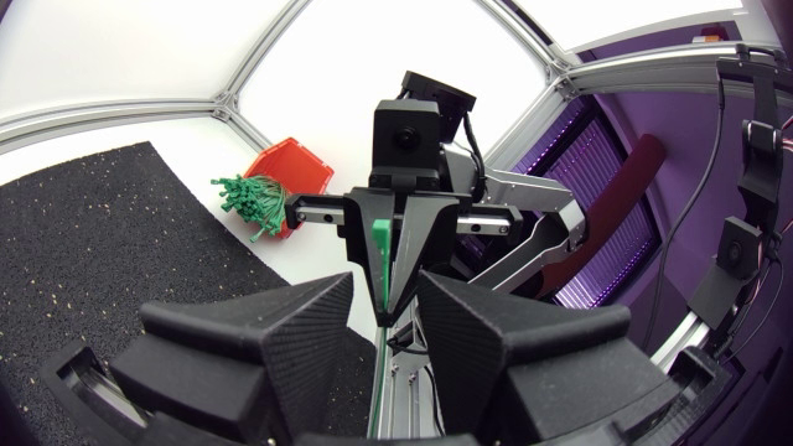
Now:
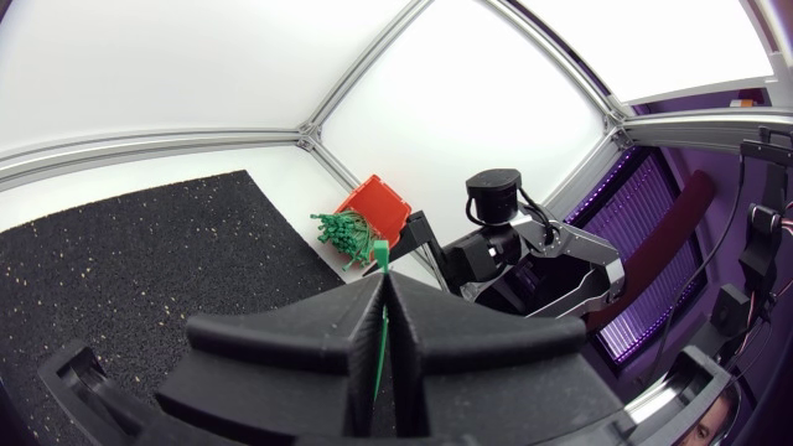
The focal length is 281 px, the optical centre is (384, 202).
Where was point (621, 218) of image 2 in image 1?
[566, 182]
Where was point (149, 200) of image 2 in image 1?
[45, 179]
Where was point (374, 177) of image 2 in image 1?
[291, 140]
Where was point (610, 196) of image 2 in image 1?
[554, 160]
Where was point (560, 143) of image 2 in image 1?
[498, 94]
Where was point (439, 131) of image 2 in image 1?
[362, 88]
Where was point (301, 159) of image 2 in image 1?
[217, 130]
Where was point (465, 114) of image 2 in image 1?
[390, 68]
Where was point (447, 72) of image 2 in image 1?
[371, 25]
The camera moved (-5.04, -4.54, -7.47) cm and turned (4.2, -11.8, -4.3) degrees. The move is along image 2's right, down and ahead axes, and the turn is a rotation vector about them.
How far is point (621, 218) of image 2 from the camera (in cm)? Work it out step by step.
In image 1: (566, 182)
Lens distortion: too large to triangulate
Depth by eye: about 207.5 cm
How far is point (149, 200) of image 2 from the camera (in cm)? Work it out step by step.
In image 1: (45, 179)
Lens distortion: too large to triangulate
Depth by eye: about 31.8 cm
